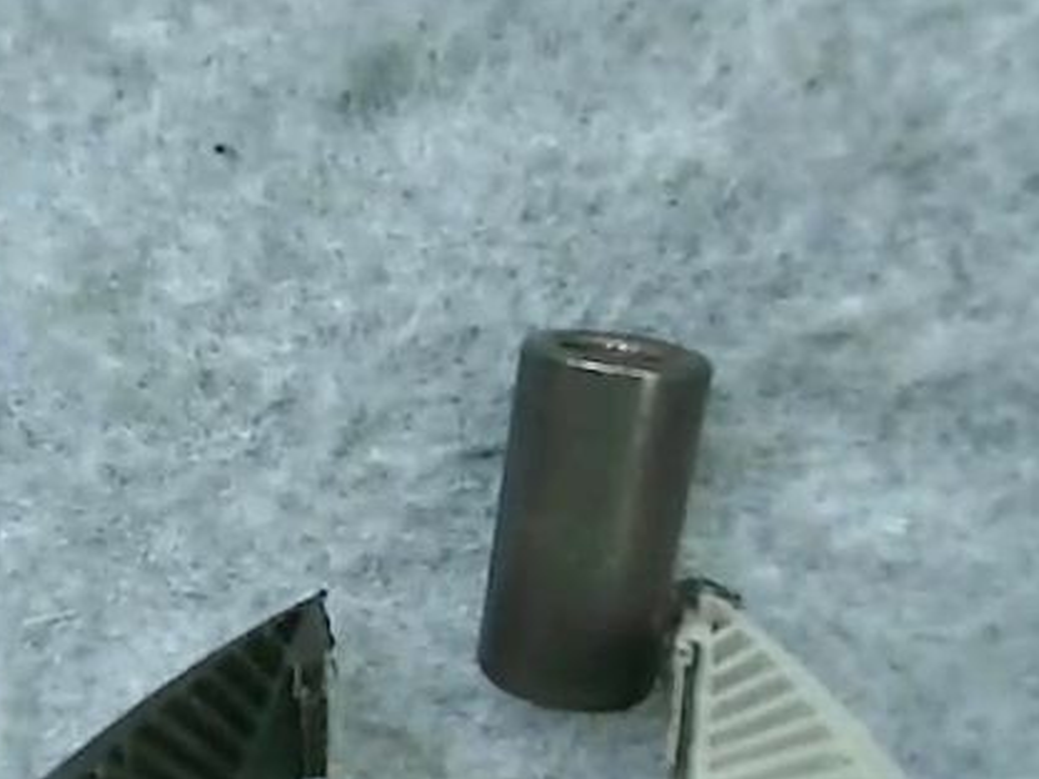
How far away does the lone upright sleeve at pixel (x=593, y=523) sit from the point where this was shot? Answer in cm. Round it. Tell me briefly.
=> The depth of the lone upright sleeve at pixel (x=593, y=523) is 12 centimeters.
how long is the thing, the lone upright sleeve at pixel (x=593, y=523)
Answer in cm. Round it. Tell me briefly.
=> The actual length of the lone upright sleeve at pixel (x=593, y=523) is close to 4 centimeters.
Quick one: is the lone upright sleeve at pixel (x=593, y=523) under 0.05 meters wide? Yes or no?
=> yes
